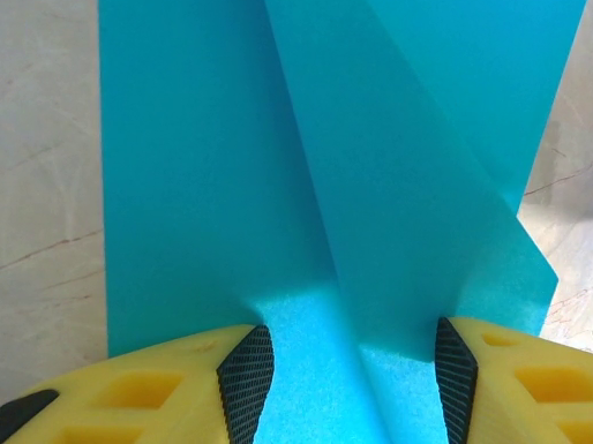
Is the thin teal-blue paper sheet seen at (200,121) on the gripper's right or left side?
Left, that's it.
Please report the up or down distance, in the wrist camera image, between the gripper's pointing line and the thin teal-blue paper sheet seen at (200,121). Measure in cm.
4.8 centimeters up in the tool frame.
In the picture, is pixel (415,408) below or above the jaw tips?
In the picture, pixel (415,408) is below the jaw tips.
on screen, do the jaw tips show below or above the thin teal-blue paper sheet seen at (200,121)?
The jaw tips appear below the thin teal-blue paper sheet seen at (200,121) in the image.
